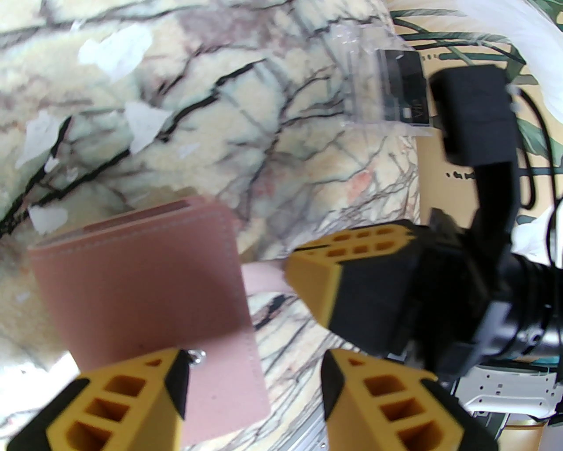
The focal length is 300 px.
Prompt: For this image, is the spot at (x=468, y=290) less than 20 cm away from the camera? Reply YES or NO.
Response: YES.

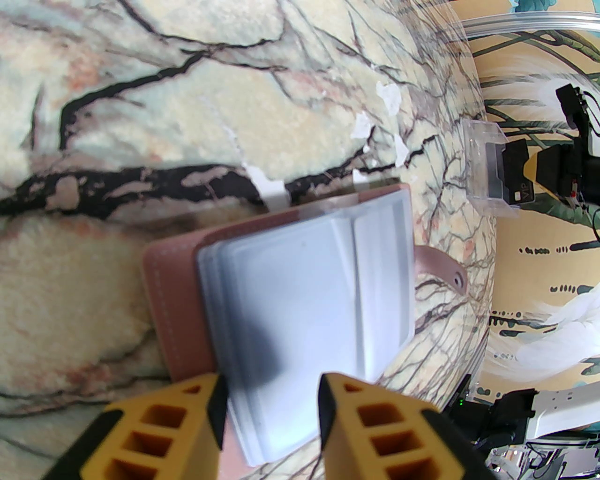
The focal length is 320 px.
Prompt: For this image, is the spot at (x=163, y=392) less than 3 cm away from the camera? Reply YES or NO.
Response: NO.

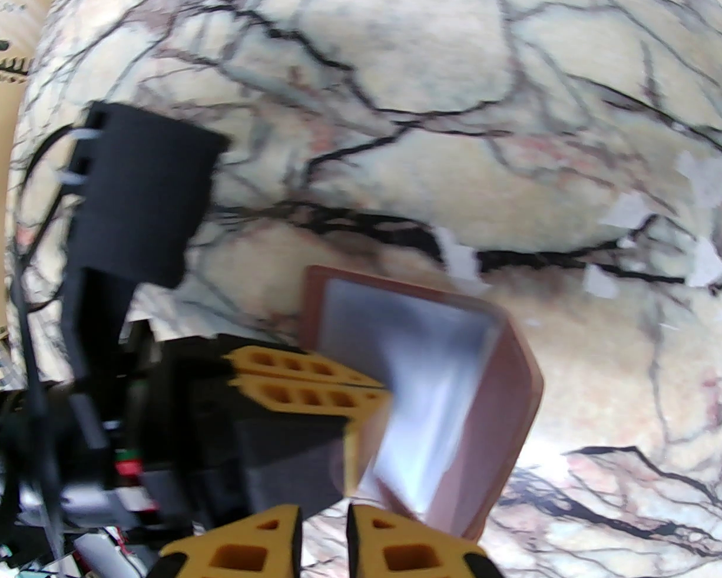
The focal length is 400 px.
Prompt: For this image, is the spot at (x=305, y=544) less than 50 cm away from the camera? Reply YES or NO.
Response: YES.

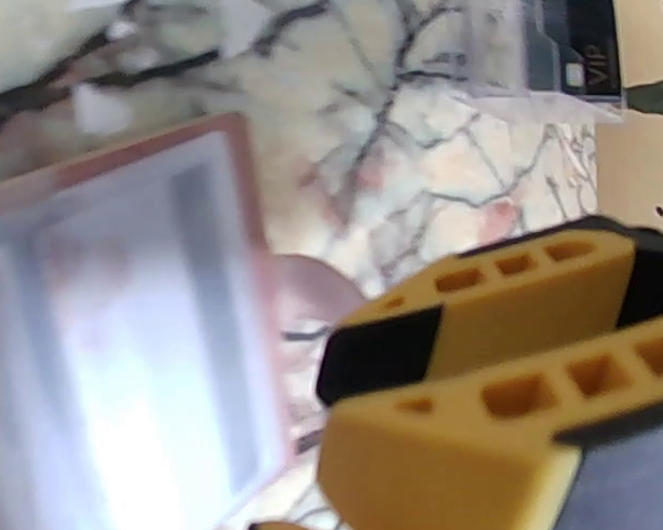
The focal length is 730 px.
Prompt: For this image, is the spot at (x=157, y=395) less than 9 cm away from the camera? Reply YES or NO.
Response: NO.

